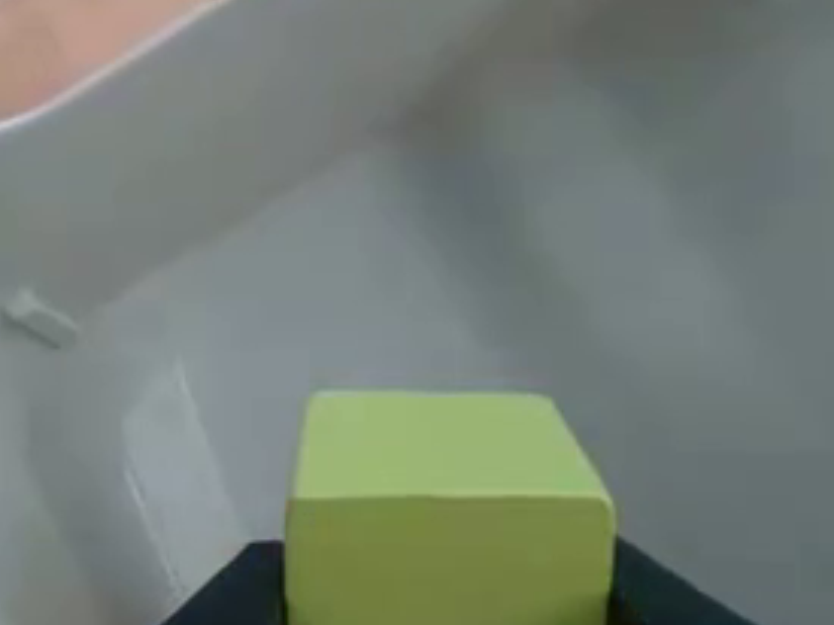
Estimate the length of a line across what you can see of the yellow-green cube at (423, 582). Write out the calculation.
Real size: about 3.0 cm
Edge pixels: (286, 582), (608, 582)
Apparent size = 608 - 286 = 322 px
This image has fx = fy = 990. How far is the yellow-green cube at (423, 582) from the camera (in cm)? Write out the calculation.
Distance from the camera = focal length * real size / apparent size = 990 * 3.0 / 322 = 9.2 cm
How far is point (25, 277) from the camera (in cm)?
16.4
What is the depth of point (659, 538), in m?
0.17
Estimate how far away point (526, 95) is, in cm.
18.0
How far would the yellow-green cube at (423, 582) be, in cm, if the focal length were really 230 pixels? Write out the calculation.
Distance from the camera = focal length * real size / apparent size = 230 * 3.0 / 322 = 2.1 cm
